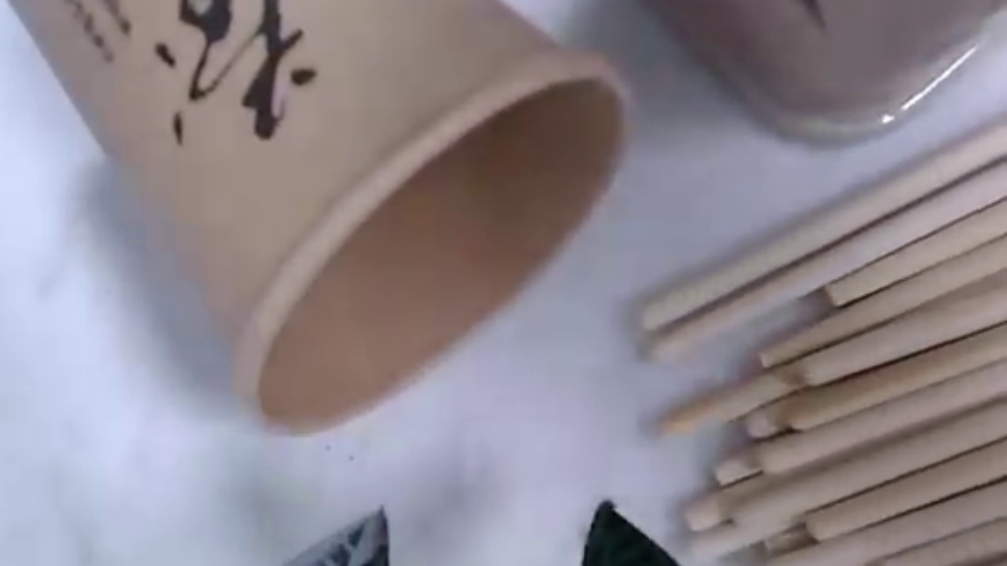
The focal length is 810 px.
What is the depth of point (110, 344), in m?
0.177
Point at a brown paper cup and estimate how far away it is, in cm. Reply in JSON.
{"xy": [380, 197], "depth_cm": 8.8}
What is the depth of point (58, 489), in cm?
17.9
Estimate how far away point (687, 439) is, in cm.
15.5
